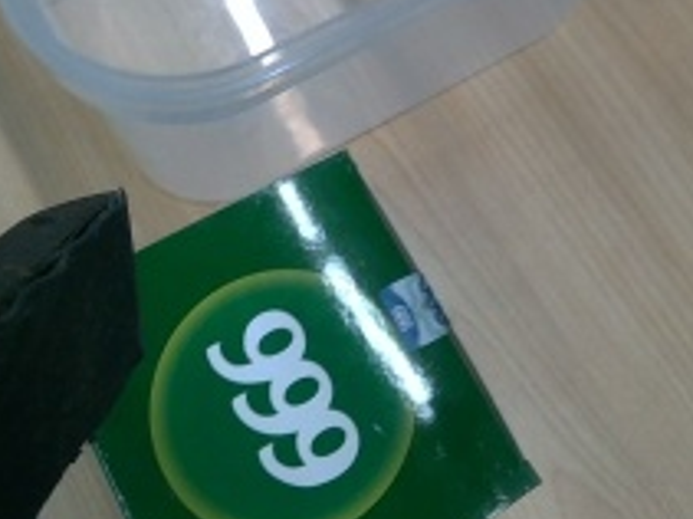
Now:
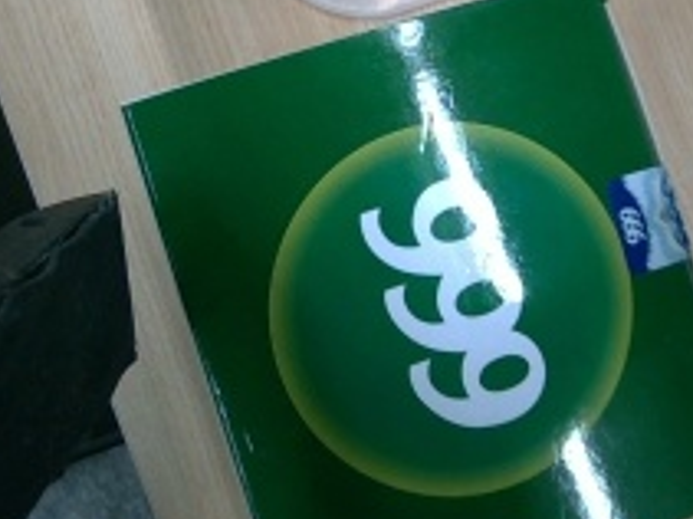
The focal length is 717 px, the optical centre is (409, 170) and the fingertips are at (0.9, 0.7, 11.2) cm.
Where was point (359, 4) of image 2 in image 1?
[216, 193]
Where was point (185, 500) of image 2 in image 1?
out of view
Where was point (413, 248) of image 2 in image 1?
[247, 365]
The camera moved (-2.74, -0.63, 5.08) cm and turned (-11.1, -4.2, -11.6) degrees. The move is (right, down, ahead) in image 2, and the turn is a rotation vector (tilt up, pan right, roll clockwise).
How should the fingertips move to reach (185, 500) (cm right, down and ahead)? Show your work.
Same point in image 1: out of view, so can't triangulate
Estimated depth ≈ 17.0 cm
Right of the camera = (x - centre x) × depth / focal length = (185 - 409) × 17.0 / 717 = -5.3 cm
Down from the camera = (y - centre y) × depth / focal length = (500 - 170) × 17.0 / 717 = 7.8 cm
Offset = (right, down, depth) - fingertips = (-5.3, 7.8, 17.0) - (0.9, 0.7, 11.2) = (-6.2, 7.1, 5.8) cm
Between the fingers? no
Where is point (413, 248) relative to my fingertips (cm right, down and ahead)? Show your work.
Same point in image 1: (247, 365)
Lens distortion: small
Corrected for the turn = (247, 365) rotated by (11.1, 4.2, 11.6) degrees = (285, 191)
Disparity in x = 285 - 413 = -128 px
Pixels from centre = 285 - 409 = -124 px
Depth = (focal length × move right - pixels from centre × move ahead) / disparity = (717 × (-2.74) - (-124) × 5.08) / (-128) = (-1964.58 - (-629.92)) / (-128) = -1334.66 / (-128) = 10.4 cm
Right of the camera = (x - centre x) × depth / focal length = (413 - 409) × 10.4 / 717 = 0.1 cm
Down from the camera = (y - centre y) × depth / focal length = (248 - 170) × 10.4 / 717 = 1.1 cm
Offset = (right, down, depth) - fingertips = (0.1, 1.1, 10.4) - (0.9, 0.7, 11.2) = (-0.8, 0.4, -0.8) cm
Between the fingers? yes
